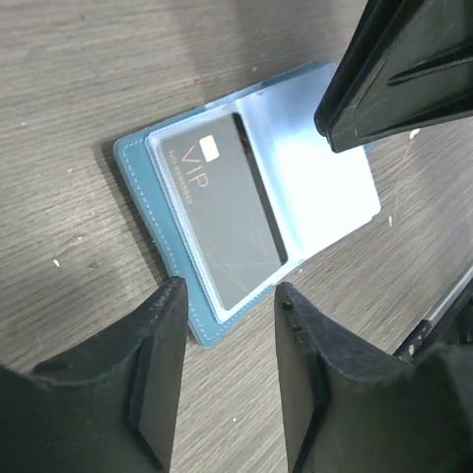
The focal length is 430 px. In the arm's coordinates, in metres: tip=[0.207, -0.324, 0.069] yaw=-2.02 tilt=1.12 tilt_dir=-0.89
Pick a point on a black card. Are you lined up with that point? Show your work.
Black card: pixel (209, 153)
Spot straight below the gripper: (147, 286)
Error right in the image ~ 0.023 m
Error up in the image ~ 0.062 m
Image right, in the arm's axes = (cos(yaw), sin(yaw)) = (cos(-2.02), sin(-2.02)) = (-0.434, -0.901)
Image up, in the arm's axes = (-sin(yaw), cos(yaw)) = (0.901, -0.434)
Move = error right * image right + error up * image up = 0.023 * (-0.434, -0.901) + 0.062 * (0.901, -0.434) = (0.046, -0.048) m
Target = tip + move = (0.207, -0.324) + (0.046, -0.048) = (0.253, -0.372) m
Length of the move = sqrt(0.046**2 + (-0.048)**2) = 0.066 m
Lined up (within 0.02 m)? 0.066 >= 0.02, so no
